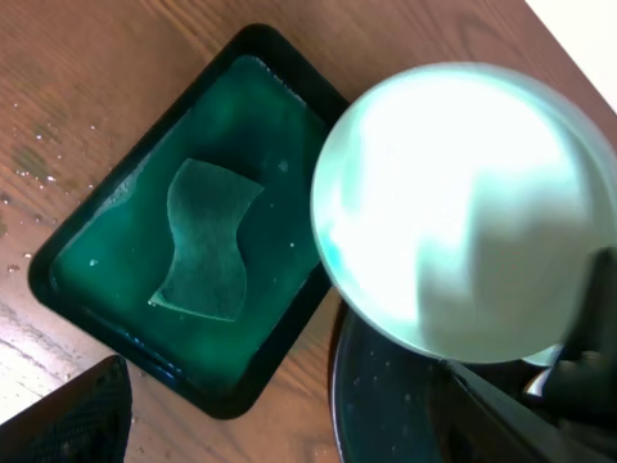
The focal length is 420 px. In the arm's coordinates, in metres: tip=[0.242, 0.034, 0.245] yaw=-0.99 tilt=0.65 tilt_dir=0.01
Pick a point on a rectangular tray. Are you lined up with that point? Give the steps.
Rectangular tray: pixel (99, 268)
Spot straight below the gripper: (156, 299)
Error right in the picture ≈ -0.041 m
Error up in the picture ≈ 0.023 m
Picture right, in the arm's axes = (cos(yaw), sin(yaw)) = (cos(-0.99), sin(-0.99)) = (0.549, -0.836)
Picture up, in the arm's axes = (-sin(yaw), cos(yaw)) = (0.836, 0.549)
Move = error right · picture right + error up · picture up = -0.041 · (0.549, -0.836) + 0.023 · (0.836, 0.549) = (-0.003, 0.047) m
New position = tip + move = (0.242, 0.034) + (-0.003, 0.047) = (0.239, 0.081) m
Length of the move = √((-0.003)² + 0.047²) = 0.047 m
Lined up (within 0.02 m)? 0.047 ≥ 0.02, so no
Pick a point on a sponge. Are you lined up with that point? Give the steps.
Sponge: pixel (210, 197)
Spot straight below the gripper: (156, 299)
Error right in the picture ≈ 0.038 m
Error up in the picture ≈ 0.079 m
Picture right, in the arm's axes = (cos(yaw), sin(yaw)) = (cos(-0.99), sin(-0.99)) = (0.549, -0.836)
Picture up, in the arm's axes = (-sin(yaw), cos(yaw)) = (0.836, 0.549)
Move = error right · picture right + error up · picture up = 0.038 · (0.549, -0.836) + 0.079 · (0.836, 0.549) = (0.087, 0.012) m
New position = tip + move = (0.242, 0.034) + (0.087, 0.012) = (0.329, 0.046) m
Length of the move = √(0.087² + 0.012²) = 0.088 m
Lined up (within 0.02 m)? 0.088 ≥ 0.02, so no
